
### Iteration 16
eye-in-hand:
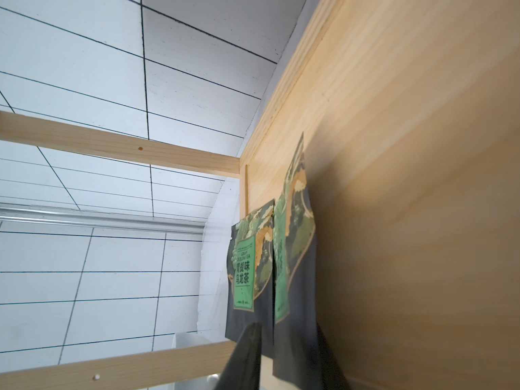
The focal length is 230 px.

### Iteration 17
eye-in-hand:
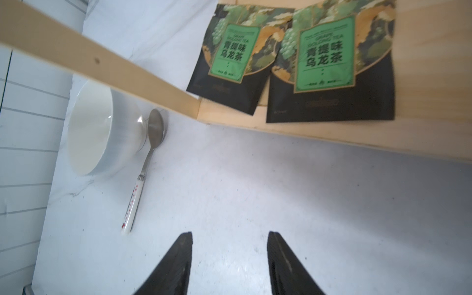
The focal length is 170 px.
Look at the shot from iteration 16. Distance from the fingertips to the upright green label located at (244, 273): 7.9 cm.
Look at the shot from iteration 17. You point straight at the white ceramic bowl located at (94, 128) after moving 19.6 cm left and 0.6 cm up.
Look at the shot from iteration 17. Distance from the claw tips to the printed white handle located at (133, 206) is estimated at 19.8 cm.
